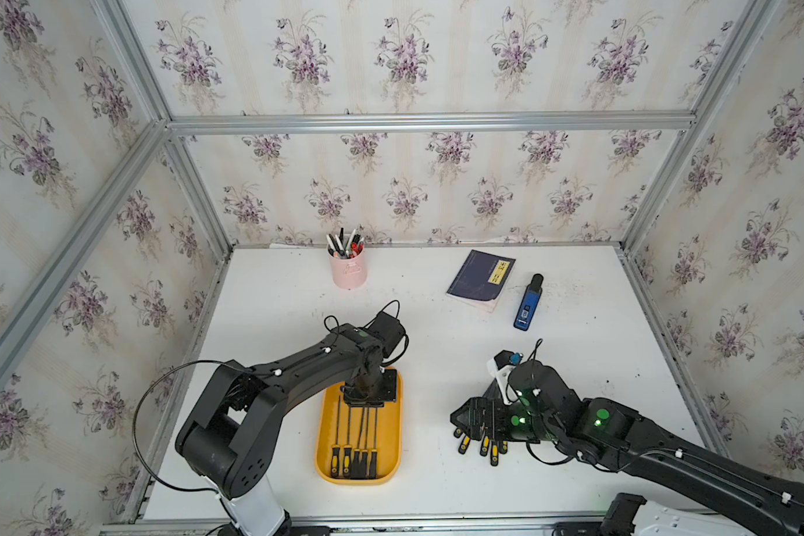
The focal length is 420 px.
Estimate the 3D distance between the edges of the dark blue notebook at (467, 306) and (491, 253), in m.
0.19
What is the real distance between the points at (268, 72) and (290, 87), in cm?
5.0
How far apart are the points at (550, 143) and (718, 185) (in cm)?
37.6
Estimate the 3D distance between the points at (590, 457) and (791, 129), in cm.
70.8
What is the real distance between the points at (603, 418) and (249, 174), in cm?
96.0
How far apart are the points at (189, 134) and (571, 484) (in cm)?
111.6
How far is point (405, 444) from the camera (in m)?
0.88
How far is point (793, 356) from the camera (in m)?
0.77
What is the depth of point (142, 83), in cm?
86.7
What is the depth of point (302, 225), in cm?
121.8
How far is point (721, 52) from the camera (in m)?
0.87
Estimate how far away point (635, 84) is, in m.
0.93
